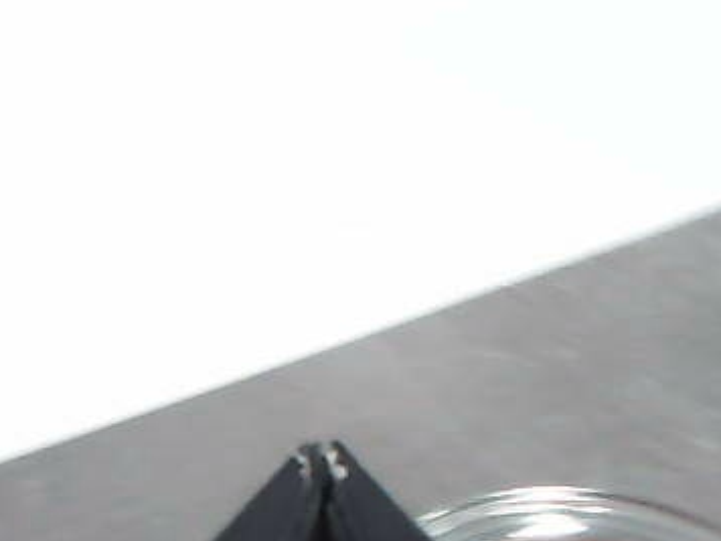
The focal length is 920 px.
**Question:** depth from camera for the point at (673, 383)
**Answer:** About 0.793 metres

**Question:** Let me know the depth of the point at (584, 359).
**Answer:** About 0.834 metres

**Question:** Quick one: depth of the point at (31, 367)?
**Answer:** About 0.758 metres

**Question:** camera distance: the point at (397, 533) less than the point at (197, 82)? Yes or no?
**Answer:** Yes

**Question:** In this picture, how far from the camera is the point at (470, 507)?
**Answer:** About 0.497 metres

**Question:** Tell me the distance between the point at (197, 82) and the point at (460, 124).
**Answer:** About 0.258 metres

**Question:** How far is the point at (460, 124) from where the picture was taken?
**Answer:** About 0.860 metres

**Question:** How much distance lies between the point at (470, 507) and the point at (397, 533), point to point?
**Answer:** About 0.412 metres

